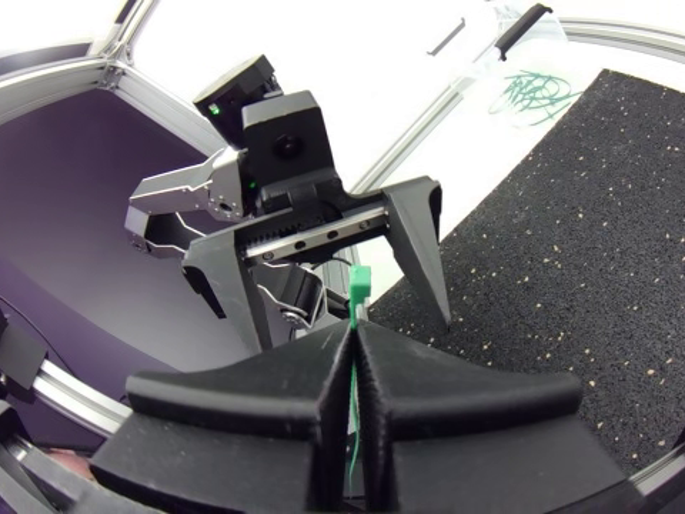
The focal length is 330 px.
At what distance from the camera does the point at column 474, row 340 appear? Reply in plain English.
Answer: From the viewpoint of this photo, the point at column 474, row 340 is 35.1 centimetres away.
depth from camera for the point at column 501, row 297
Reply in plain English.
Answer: Measured from the camera, the point at column 501, row 297 is 34.9 centimetres away.
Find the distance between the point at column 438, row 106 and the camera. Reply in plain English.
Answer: From the viewpoint of this photo, the point at column 438, row 106 is 69.7 centimetres away.
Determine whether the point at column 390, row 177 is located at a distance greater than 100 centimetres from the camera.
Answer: no
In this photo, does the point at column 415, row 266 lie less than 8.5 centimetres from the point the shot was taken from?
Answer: no
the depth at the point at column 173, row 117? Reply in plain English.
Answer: The estimated depth of the point at column 173, row 117 from the camera is 65.0 centimetres.
